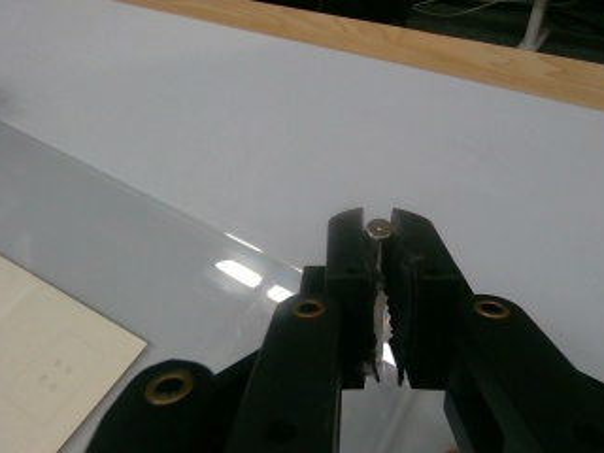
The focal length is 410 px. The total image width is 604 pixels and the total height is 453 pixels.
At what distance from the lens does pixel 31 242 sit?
0.658ft

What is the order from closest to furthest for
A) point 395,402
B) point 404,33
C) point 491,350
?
point 491,350 → point 395,402 → point 404,33

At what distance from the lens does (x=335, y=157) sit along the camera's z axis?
0.211m

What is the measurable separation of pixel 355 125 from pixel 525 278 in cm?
12.1

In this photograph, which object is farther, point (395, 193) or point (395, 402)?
point (395, 193)

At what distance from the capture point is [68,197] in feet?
0.718

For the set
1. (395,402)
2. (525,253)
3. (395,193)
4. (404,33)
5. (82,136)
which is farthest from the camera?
(404,33)

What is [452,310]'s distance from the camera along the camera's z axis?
7.4 centimetres

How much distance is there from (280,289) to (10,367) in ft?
0.333

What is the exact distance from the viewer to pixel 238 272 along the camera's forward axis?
6.79 inches

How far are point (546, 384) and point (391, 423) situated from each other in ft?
0.277

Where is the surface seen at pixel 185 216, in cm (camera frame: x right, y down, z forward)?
(-5.4, -0.5, 19.8)

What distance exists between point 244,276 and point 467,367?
0.379 ft

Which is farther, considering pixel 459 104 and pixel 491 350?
pixel 459 104

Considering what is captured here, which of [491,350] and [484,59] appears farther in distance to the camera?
[484,59]

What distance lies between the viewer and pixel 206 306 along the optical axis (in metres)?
0.164

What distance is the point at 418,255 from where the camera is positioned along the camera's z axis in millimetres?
80

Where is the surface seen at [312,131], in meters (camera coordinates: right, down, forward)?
(0.006, -0.053, 0.229)

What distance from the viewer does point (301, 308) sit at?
7.4cm

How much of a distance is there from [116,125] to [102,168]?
0.040 meters

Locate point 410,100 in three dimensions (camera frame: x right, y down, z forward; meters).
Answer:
(0.064, -0.073, 0.235)

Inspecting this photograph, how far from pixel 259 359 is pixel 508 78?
287 mm

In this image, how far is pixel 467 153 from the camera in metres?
0.200
